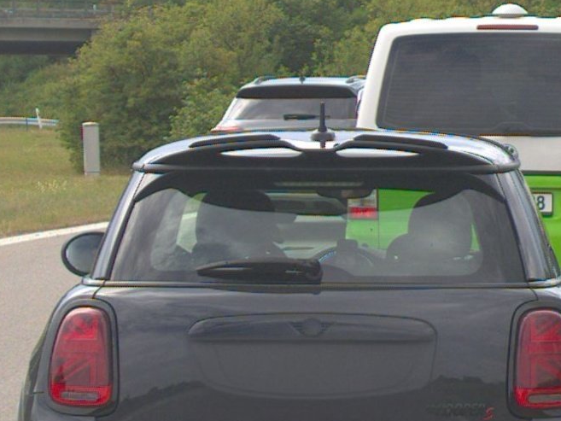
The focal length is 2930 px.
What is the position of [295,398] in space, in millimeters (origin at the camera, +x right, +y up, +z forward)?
(38, -496, 7800)

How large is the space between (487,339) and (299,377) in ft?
1.75

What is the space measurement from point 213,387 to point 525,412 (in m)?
0.84

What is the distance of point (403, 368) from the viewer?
26.0 feet

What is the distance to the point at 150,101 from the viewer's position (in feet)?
229

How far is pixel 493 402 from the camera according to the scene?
308 inches

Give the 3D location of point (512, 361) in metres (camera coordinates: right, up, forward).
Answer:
(0.63, -0.41, 7.88)

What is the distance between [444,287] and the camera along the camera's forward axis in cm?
790

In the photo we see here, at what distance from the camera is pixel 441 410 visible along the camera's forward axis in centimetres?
783

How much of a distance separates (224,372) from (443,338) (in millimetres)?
597

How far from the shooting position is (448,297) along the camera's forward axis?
803 cm

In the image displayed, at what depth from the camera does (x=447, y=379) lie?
26.0ft

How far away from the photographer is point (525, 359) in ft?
25.9

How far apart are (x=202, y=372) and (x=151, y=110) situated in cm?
6165

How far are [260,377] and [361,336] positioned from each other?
300 mm

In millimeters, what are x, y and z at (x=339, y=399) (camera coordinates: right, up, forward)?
(159, -507, 7927)

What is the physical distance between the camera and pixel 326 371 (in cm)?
787
